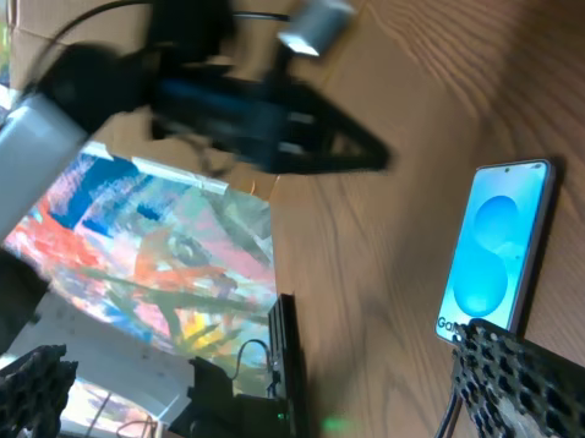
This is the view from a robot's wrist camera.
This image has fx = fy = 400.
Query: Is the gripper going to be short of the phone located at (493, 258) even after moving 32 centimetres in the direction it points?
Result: No.
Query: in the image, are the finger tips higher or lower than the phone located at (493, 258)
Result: Lower.
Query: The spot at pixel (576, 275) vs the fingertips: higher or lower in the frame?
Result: Higher.
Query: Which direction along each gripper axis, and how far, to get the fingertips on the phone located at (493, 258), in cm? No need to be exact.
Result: right: 18; down: 7; forward: 18
